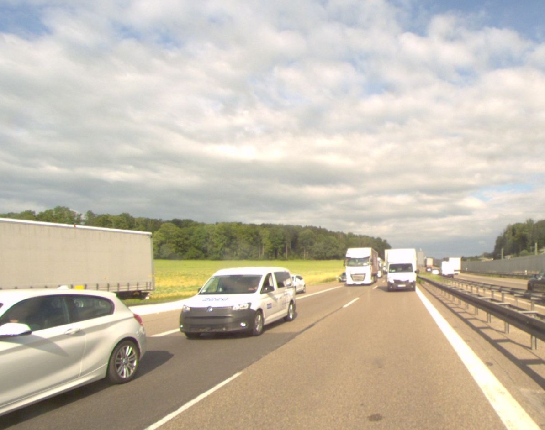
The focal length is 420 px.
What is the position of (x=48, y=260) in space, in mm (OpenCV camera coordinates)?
(-8856, 2141, 21379)

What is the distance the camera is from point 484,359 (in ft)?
21.1

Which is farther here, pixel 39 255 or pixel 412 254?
pixel 412 254

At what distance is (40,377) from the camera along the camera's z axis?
542 cm

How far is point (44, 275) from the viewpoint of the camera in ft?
69.3

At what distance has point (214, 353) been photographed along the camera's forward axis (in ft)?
30.8

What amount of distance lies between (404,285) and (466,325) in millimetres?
17228

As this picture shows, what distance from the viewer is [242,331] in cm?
1018

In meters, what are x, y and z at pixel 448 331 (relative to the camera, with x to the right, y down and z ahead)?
(4.48, 2.93, 9.67)

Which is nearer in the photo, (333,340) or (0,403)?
(0,403)

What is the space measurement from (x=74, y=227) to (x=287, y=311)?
1320 centimetres

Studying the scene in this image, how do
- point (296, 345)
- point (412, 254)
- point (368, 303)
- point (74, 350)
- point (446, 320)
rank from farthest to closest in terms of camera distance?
1. point (412, 254)
2. point (368, 303)
3. point (446, 320)
4. point (296, 345)
5. point (74, 350)

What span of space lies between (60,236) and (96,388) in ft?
56.0

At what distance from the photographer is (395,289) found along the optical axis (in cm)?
2750

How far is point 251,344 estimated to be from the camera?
397 inches

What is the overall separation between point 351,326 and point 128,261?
15494 millimetres

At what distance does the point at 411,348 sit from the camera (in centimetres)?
799

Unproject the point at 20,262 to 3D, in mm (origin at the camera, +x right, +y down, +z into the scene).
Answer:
(-9418, 2110, 20473)

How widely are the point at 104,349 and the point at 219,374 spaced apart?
1.78m

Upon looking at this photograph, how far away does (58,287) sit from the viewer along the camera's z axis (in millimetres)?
21533

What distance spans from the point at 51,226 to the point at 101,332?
54.4ft

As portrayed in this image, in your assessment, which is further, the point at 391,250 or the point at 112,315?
the point at 391,250

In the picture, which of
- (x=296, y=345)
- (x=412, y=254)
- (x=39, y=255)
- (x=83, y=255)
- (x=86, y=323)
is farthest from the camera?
(x=412, y=254)
